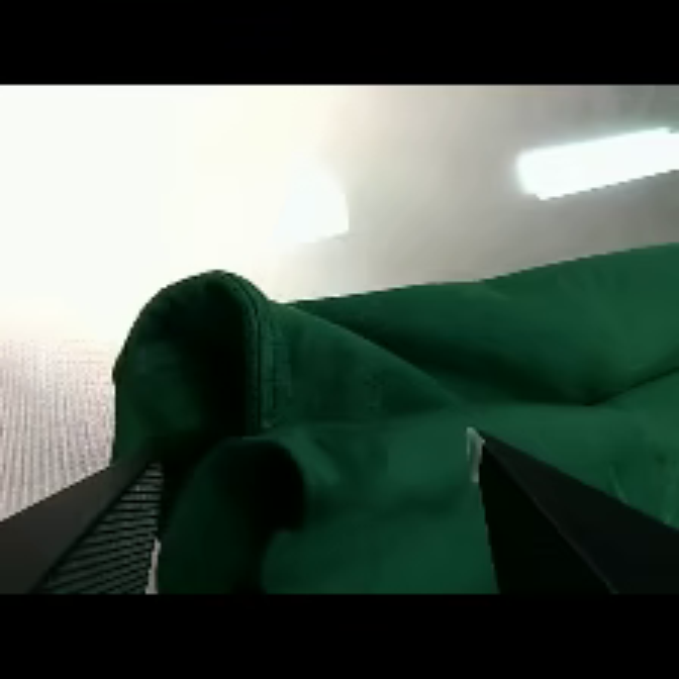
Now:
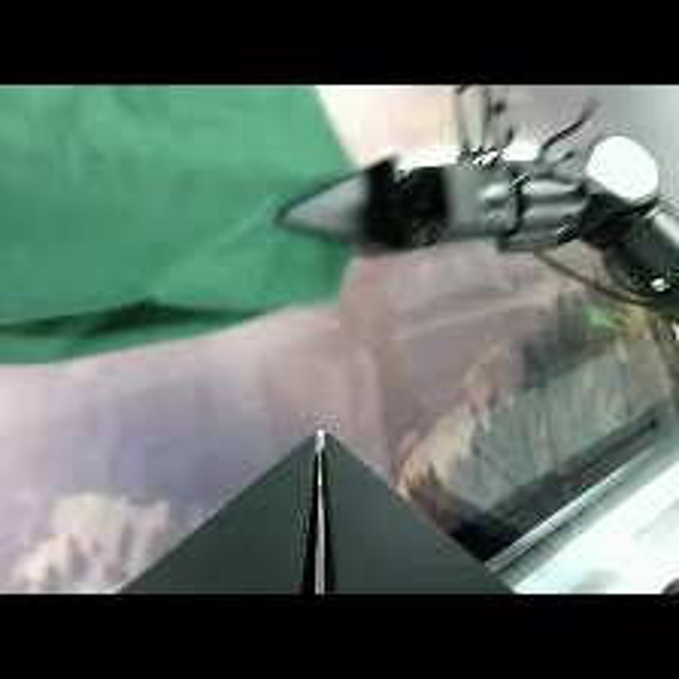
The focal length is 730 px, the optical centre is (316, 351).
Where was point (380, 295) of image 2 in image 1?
out of view
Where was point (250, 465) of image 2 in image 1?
out of view
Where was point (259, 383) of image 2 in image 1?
out of view
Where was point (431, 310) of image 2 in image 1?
out of view
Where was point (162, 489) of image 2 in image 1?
out of view
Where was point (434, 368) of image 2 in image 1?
out of view
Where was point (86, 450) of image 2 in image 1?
out of view
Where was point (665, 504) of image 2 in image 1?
out of view
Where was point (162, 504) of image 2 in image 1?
out of view
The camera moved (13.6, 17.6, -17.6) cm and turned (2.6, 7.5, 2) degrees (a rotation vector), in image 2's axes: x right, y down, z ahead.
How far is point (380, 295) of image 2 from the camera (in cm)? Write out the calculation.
Match in image 1: out of view, so can't triangulate
Estimated depth ~ 60.4 cm
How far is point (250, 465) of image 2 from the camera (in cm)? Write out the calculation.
Match in image 1: out of view, so can't triangulate
Estimated depth ~ 52.0 cm
